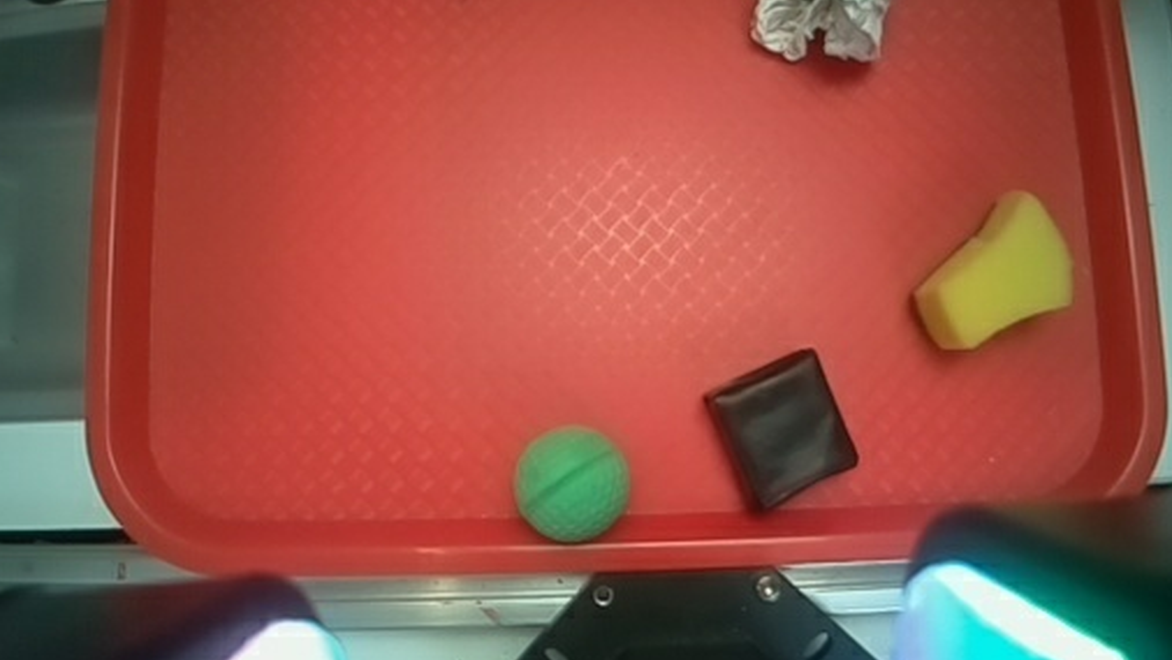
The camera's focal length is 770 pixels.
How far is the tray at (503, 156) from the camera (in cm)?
29.5
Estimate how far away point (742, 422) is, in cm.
26.5
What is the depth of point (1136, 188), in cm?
28.5
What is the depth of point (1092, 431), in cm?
28.9
